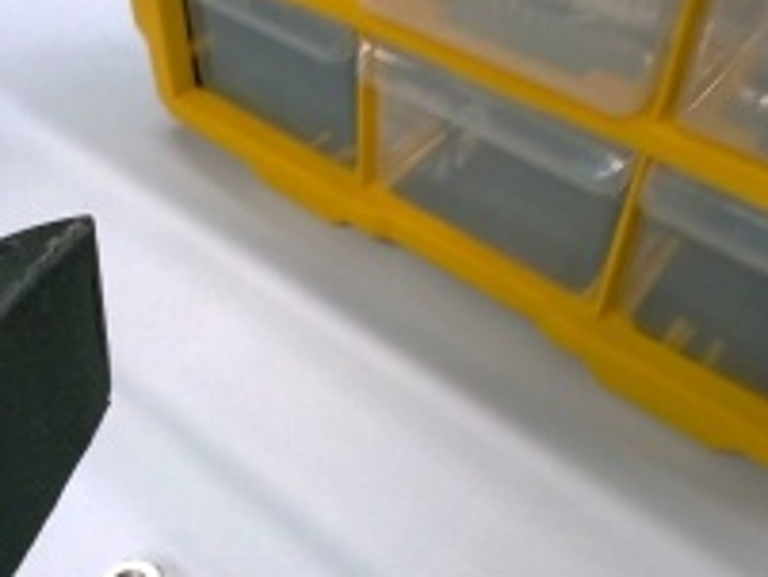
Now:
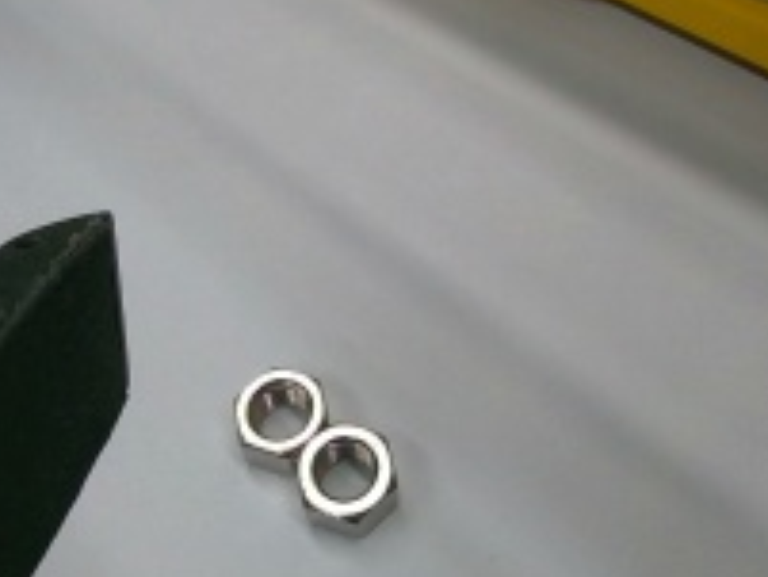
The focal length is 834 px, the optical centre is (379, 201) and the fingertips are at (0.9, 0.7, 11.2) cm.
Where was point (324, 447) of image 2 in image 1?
out of view
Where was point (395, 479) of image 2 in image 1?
out of view
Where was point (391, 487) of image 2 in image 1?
out of view
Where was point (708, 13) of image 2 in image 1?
[464, 263]
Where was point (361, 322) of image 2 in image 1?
[195, 517]
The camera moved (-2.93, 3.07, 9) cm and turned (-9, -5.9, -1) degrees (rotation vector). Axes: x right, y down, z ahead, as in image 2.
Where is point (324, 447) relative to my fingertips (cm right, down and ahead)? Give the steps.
Same point in image 1: out of view, so can't triangulate
Estimated depth ~ 18.5 cm
Right of the camera = (x - centre x) * depth / focal length = (324 - 379) * 18.5 / 834 = -1.2 cm
Down from the camera = (y - centre y) * depth / focal length = (447 - 201) * 18.5 / 834 = 5.5 cm
Offset = (right, down, depth) - fingertips = (-1.2, 5.5, 18.5) - (0.9, 0.7, 11.2) = (-2.1, 4.8, 7.3) cm
Would closing now pinch that exact spot? no
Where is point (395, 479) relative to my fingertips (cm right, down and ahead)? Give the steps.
Same point in image 1: out of view, so can't triangulate
Estimated depth ~ 18.0 cm
Right of the camera = (x - centre x) * depth / focal length = (395 - 379) * 18.0 / 834 = 0.3 cm
Down from the camera = (y - centre y) * depth / focal length = (479 - 201) * 18.0 / 834 = 6.0 cm
Offset = (right, down, depth) - fingertips = (0.3, 6.0, 18.0) - (0.9, 0.7, 11.2) = (-0.6, 5.3, 6.8) cm
Would closing now pinch that exact spot? no
